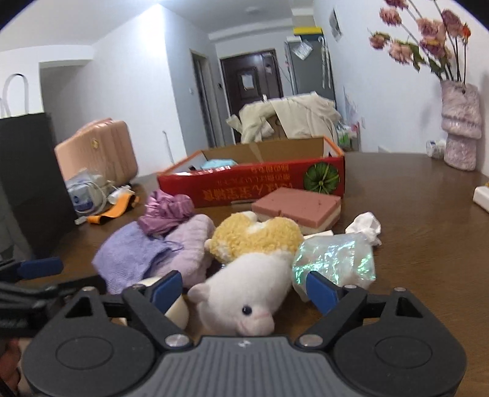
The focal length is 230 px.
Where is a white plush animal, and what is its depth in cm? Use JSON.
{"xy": [238, 301], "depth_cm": 14.9}
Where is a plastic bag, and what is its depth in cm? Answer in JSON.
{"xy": [343, 258], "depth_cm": 14.8}
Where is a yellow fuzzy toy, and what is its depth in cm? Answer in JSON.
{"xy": [240, 234], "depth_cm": 20.5}
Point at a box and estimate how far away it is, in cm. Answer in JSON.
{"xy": [311, 163], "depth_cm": 32.1}
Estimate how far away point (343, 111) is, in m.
2.156
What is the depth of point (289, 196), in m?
0.302
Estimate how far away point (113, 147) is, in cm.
58.9
